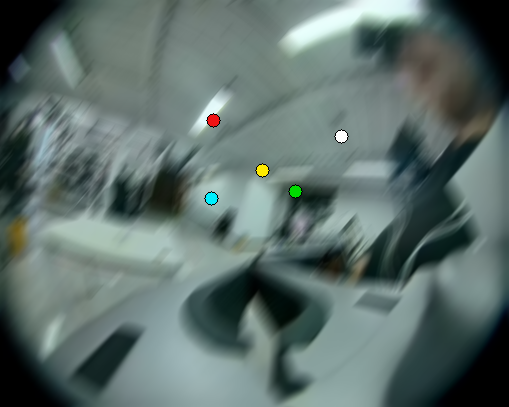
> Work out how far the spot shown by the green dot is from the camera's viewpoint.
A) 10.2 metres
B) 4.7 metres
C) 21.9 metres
B
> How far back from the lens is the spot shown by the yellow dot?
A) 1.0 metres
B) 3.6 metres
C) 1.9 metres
B
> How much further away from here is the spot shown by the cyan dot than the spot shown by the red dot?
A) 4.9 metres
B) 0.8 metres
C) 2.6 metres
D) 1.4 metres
C
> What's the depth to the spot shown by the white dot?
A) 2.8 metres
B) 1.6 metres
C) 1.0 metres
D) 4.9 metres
B
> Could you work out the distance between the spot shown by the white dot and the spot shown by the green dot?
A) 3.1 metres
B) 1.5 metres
A
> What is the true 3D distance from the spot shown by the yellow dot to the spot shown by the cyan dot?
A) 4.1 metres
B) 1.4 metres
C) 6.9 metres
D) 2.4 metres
D
